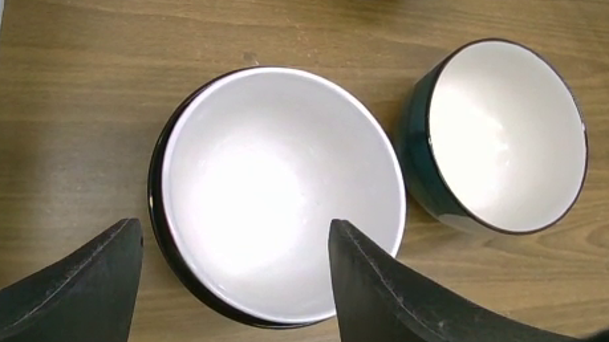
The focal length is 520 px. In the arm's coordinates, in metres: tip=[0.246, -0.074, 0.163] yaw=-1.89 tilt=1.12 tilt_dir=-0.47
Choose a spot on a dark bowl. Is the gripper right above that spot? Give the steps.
Dark bowl: at (279, 190)
Where the gripper would land: (194, 248)
Offset right in the picture ≈ 0.057 m
Offset up in the picture ≈ 0.038 m
Picture right, in the arm's axes = (cos(yaw), sin(yaw)) = (cos(-1.89), sin(-1.89)) = (-0.314, -0.949)
Picture up, in the arm's axes = (-sin(yaw), cos(yaw)) = (0.949, -0.314)
Move = offset right × picture right + offset up × picture up = 0.057 × (-0.314, -0.949) + 0.038 × (0.949, -0.314) = (0.018, -0.066) m
Goal = tip + move = (0.246, -0.074) + (0.018, -0.066) = (0.264, -0.140) m
Length of the move = √(0.018² + (-0.066)²) = 0.068 m
Lined up (within 0.02 m)? 0.068 ≥ 0.02, so no
